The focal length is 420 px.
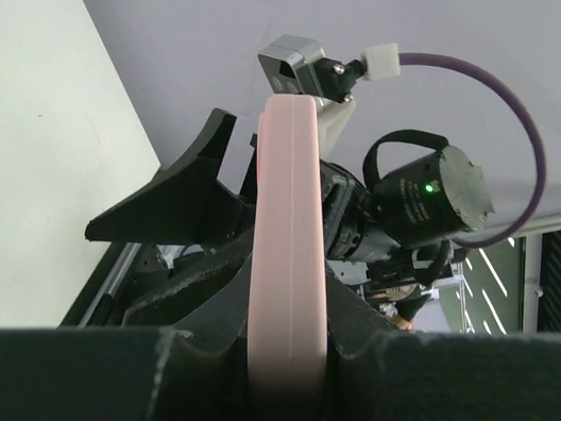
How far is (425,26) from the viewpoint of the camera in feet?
2.132

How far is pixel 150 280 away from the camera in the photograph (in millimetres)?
592

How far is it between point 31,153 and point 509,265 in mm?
4545

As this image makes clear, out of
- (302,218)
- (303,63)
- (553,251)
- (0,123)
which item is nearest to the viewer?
(302,218)

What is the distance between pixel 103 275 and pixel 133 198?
1.023 ft

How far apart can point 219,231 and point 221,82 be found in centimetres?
49.4

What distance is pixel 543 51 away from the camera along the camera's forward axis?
2.158 feet

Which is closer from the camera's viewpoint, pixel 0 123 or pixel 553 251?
pixel 0 123

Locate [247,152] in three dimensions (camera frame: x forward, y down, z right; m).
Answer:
(0.810, -0.112, -0.064)

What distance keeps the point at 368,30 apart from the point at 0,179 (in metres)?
0.549

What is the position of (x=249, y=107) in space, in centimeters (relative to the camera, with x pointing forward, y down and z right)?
(75.2, -18.5, -5.6)

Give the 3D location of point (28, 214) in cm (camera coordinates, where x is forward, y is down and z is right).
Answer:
(43.3, 0.4, -26.0)

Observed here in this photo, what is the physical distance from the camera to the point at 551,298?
13.499 feet

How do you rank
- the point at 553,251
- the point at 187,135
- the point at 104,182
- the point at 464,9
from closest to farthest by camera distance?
the point at 104,182, the point at 464,9, the point at 187,135, the point at 553,251

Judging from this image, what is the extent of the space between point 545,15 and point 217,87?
541 millimetres

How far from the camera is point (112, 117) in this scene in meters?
0.629

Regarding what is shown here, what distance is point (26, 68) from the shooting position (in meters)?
0.471

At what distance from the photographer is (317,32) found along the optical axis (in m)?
0.668

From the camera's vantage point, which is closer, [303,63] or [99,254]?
[303,63]

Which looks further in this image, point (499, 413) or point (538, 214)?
point (538, 214)

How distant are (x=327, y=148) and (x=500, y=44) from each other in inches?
22.28

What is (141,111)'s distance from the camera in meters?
0.746

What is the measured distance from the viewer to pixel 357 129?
75.7 cm
